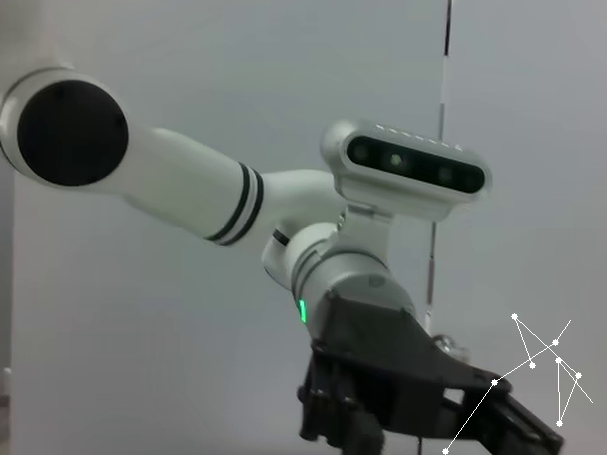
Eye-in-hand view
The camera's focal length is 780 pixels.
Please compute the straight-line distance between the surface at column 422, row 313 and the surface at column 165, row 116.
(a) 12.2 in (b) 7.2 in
a
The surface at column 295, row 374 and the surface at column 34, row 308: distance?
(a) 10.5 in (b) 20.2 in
a
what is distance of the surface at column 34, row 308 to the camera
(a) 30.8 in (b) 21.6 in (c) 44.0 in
a
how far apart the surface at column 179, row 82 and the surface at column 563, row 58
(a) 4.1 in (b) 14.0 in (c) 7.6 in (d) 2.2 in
b
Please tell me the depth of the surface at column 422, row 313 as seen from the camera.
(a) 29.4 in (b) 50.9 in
a
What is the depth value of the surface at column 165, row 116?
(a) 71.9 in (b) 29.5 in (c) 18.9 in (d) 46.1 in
b
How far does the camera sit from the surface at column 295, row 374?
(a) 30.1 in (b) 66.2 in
a
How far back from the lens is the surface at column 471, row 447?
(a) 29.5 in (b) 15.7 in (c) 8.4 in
a
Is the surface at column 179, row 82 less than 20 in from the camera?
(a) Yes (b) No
b
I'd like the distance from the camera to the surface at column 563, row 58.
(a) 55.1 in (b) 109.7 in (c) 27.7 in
c
